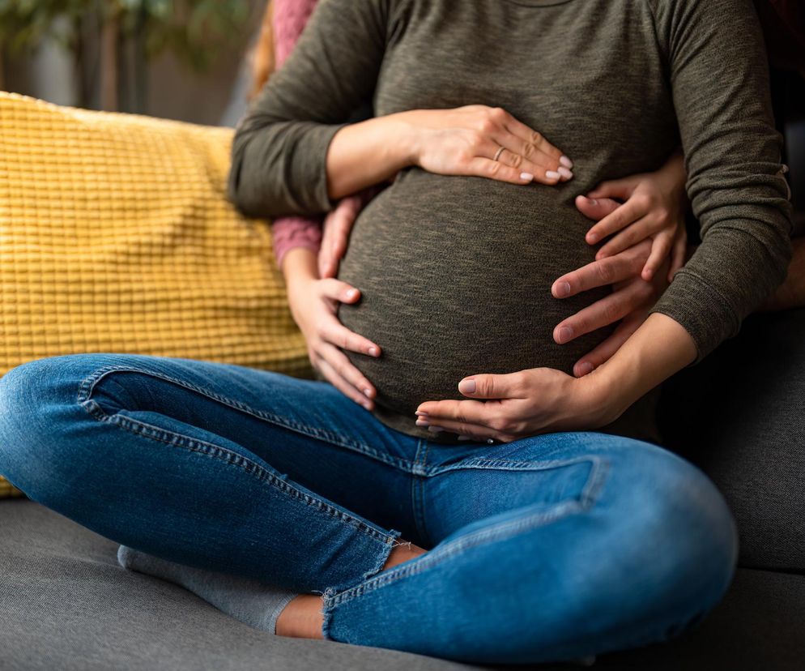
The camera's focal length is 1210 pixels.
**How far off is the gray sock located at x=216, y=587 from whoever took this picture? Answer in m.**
1.086 m.

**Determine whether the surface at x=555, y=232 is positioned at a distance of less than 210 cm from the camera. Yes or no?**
Yes.

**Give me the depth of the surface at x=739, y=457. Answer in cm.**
120.8 cm.

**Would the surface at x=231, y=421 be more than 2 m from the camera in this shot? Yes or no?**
No.

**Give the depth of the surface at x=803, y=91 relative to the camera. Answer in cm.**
134.3 cm.

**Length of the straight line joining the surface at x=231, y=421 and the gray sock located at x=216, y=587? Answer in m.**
0.150 m.

